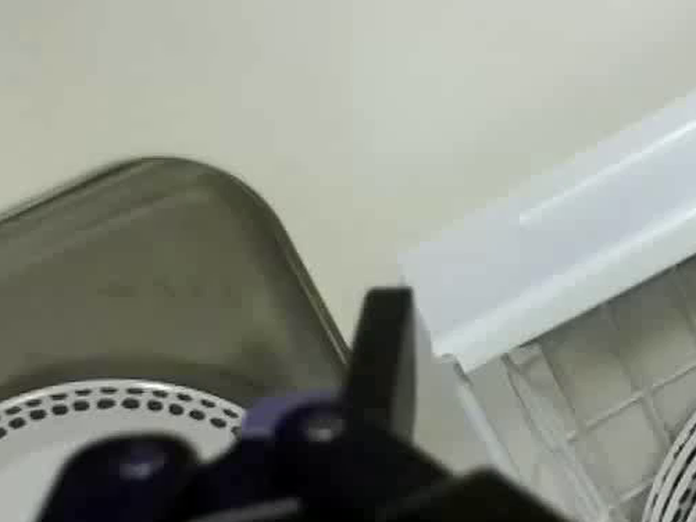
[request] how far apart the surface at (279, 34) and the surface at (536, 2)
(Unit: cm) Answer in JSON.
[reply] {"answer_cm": 10.5}
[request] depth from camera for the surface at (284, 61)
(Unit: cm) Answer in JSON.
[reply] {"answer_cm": 41.1}
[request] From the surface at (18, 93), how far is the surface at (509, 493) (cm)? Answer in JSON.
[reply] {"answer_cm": 35.9}
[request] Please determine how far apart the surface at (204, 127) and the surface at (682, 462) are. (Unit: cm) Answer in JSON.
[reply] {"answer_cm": 24.8}
